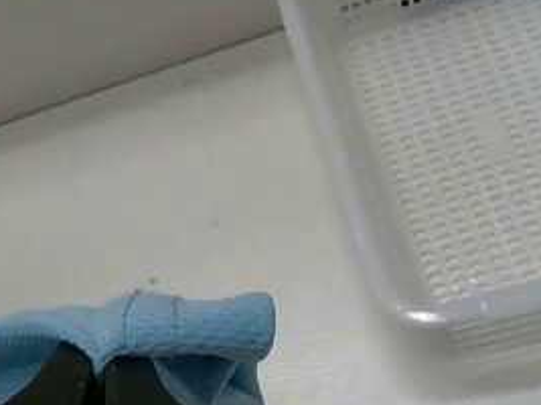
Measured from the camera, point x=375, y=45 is 74.3 cm away.
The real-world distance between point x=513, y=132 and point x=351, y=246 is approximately 15.8 cm.
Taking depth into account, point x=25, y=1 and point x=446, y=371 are 44.9 cm apart.
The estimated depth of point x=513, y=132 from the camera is 68.0 cm.
